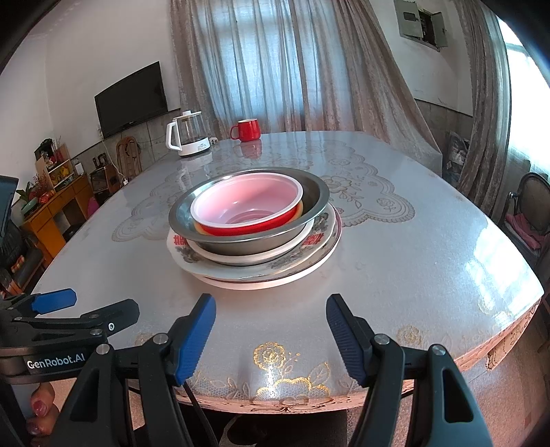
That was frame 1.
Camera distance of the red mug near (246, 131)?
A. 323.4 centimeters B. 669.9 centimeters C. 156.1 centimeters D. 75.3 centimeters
D

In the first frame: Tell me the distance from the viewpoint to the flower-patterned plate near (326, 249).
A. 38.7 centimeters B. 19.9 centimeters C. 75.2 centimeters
B

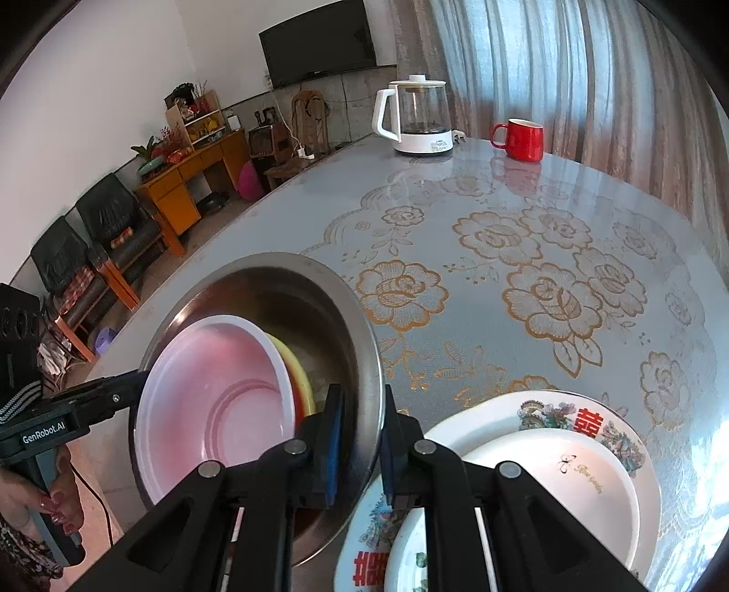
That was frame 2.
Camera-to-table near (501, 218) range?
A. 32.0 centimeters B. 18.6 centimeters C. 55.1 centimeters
A

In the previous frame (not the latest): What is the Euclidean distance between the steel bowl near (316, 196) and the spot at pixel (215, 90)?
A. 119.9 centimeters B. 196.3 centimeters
B

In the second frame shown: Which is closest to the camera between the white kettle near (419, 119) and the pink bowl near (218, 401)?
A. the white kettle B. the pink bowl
B

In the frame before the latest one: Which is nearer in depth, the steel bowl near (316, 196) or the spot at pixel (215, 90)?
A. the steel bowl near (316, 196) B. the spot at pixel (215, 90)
A

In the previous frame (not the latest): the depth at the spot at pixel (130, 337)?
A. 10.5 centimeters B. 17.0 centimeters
B

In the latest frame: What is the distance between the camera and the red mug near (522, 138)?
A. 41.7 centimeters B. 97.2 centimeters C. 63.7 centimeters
A

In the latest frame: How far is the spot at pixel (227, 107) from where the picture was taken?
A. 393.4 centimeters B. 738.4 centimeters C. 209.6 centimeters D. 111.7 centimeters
C

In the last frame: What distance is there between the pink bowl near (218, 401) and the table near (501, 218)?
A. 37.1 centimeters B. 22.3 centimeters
A

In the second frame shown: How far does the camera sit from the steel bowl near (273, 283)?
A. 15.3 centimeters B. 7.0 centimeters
A

